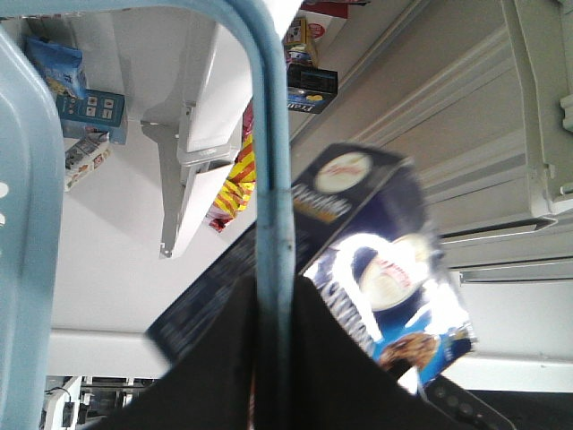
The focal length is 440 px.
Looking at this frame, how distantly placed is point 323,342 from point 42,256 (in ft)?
0.69

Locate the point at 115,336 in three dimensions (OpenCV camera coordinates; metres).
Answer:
(-0.441, 0.386, 1.220)

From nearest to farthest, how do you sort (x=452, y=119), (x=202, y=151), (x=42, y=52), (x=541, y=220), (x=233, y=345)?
(x=233, y=345) < (x=202, y=151) < (x=541, y=220) < (x=452, y=119) < (x=42, y=52)

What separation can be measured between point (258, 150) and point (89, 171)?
3.402 feet

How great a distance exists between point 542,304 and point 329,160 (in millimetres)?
1641

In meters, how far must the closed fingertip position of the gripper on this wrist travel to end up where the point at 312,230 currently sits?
0.09

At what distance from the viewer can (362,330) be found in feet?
1.31

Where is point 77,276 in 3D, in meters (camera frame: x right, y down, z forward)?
(-0.545, 0.221, 1.221)

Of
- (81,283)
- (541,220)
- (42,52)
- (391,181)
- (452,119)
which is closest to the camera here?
(391,181)

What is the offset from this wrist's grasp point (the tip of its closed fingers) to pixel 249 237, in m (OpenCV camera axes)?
(-0.013, -0.010, 0.088)

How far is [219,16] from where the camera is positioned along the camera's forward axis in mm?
106

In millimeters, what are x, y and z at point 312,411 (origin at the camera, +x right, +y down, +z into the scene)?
(6, 36, 75)

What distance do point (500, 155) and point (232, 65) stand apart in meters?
0.35

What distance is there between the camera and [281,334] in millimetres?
98

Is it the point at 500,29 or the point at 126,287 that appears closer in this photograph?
the point at 500,29

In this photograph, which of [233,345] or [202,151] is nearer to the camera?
[233,345]

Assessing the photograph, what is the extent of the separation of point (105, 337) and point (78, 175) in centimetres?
47.5

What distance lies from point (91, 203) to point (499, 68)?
3.680ft

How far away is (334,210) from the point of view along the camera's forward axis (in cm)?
21.2

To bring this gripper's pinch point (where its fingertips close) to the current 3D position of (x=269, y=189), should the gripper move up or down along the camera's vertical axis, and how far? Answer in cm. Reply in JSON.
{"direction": "up", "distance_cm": 3.2}

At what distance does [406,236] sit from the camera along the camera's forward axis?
22.5cm

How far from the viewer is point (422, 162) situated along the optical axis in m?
0.58

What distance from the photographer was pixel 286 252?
0.340 feet

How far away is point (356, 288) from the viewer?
0.22m

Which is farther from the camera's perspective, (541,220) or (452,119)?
(452,119)

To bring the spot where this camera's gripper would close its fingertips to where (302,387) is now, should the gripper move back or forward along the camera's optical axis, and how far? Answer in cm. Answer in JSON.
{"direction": "back", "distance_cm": 3.6}

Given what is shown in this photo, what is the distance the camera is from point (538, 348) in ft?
5.04
